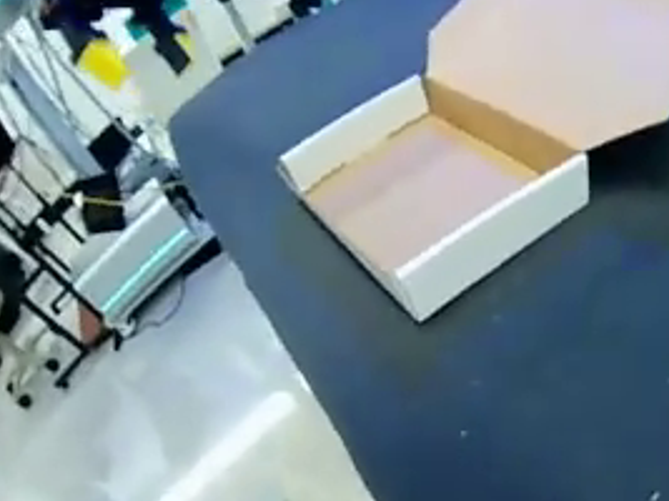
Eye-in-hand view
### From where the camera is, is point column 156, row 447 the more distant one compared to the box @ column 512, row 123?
Yes.

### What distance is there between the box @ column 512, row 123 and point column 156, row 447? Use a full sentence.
The box @ column 512, row 123 and point column 156, row 447 are 1.422 m apart.

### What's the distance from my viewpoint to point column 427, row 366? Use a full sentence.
The camera sees point column 427, row 366 at a depth of 0.290 m.

